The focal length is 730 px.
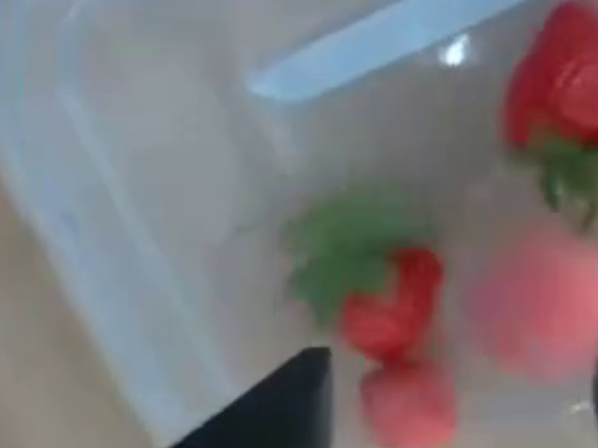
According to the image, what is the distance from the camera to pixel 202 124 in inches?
8.00

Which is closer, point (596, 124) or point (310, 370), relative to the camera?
point (310, 370)

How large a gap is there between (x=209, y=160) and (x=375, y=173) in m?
0.05

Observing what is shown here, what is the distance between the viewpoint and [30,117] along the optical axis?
0.720ft

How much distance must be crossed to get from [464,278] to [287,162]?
5.9 centimetres

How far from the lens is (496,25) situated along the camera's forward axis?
0.565ft

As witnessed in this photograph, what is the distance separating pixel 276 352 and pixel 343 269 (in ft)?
0.11

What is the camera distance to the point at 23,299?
240mm

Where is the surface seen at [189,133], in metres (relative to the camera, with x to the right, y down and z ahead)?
(-0.029, -0.024, 0.205)

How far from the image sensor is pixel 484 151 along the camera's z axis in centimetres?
18.1

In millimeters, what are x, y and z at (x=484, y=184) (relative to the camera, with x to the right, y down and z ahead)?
(48, -10, 185)

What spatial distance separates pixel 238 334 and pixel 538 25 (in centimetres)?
11.9

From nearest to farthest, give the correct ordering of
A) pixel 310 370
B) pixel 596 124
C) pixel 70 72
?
pixel 310 370 → pixel 596 124 → pixel 70 72

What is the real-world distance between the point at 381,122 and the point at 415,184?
18 millimetres

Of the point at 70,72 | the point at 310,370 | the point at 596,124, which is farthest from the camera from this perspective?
the point at 70,72

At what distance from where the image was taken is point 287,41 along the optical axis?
7.47 inches

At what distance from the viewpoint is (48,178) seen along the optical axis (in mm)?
224

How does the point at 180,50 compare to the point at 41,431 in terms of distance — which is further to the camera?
the point at 41,431

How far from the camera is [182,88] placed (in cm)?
20.2

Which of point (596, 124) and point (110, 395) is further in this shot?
point (110, 395)

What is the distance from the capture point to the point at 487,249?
0.639 feet

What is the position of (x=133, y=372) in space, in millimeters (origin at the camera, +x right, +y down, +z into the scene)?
(-50, 47, 235)

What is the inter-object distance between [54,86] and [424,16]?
10.4 centimetres
